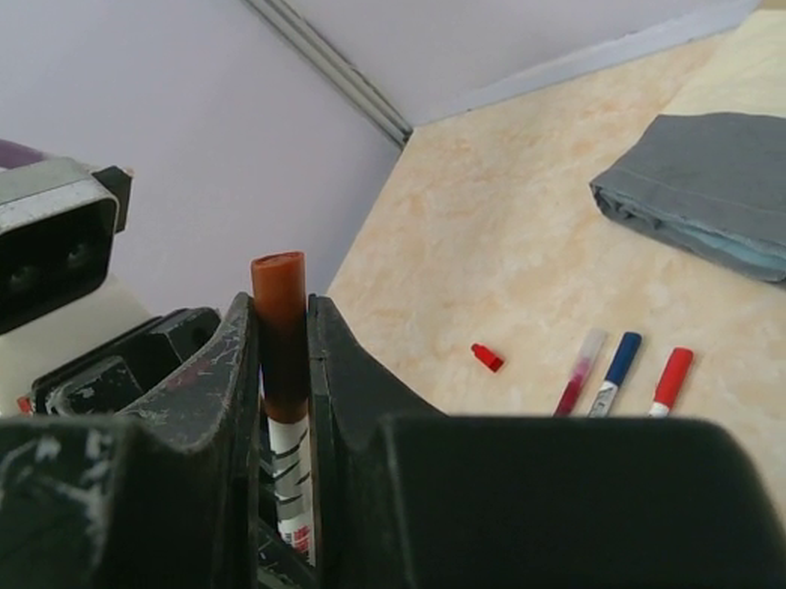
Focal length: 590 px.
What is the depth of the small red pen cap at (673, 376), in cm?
40.0
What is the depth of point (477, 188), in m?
0.698
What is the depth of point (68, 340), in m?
0.182
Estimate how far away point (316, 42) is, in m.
0.893
